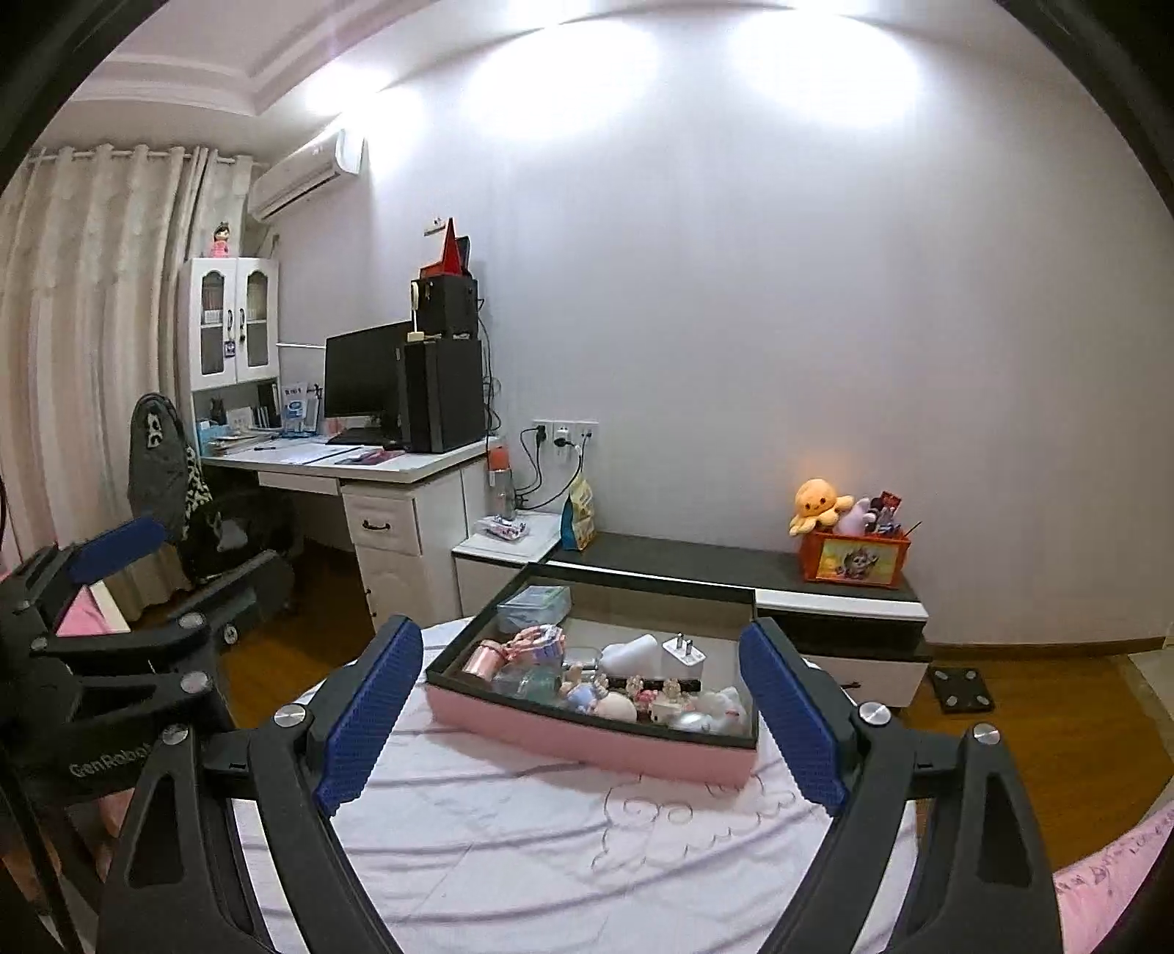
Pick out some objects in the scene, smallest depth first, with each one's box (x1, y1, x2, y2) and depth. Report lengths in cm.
1. pink storage box: [426, 564, 758, 788]; 29.7 cm
2. white power adapter: [662, 634, 706, 681]; 37.4 cm
3. clear plastic box: [497, 585, 572, 635]; 47.8 cm
4. orange storage box: [799, 531, 911, 588]; 112.1 cm
5. orange octopus plush toy: [790, 478, 854, 536]; 118.0 cm
6. black computer tower: [415, 274, 478, 338]; 128.7 cm
7. black computer tower: [398, 338, 486, 453]; 136.2 cm
8. white air conditioner: [248, 129, 364, 222]; 137.4 cm
9. yellow snack bag: [561, 473, 597, 551]; 145.3 cm
10. black computer monitor: [324, 321, 412, 440]; 161.1 cm

